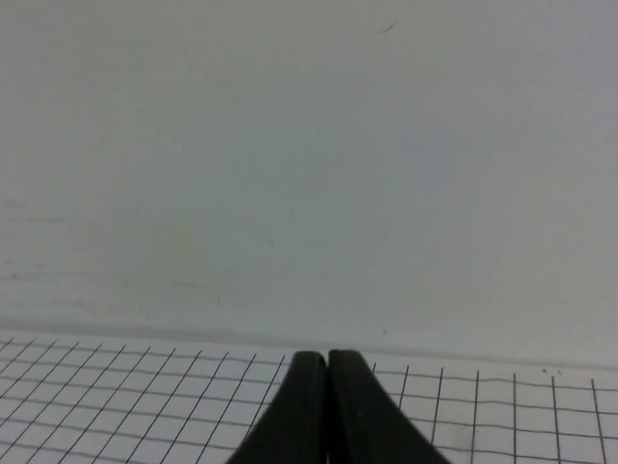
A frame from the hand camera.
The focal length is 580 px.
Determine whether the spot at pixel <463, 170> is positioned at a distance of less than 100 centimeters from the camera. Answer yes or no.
Yes
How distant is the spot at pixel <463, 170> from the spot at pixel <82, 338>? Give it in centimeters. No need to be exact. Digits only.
72
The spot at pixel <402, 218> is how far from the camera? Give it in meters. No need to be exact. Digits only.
0.73
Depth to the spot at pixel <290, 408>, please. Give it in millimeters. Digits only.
92
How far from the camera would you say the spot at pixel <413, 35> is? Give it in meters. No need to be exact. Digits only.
0.61
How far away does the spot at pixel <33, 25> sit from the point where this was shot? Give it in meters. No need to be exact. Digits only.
0.73
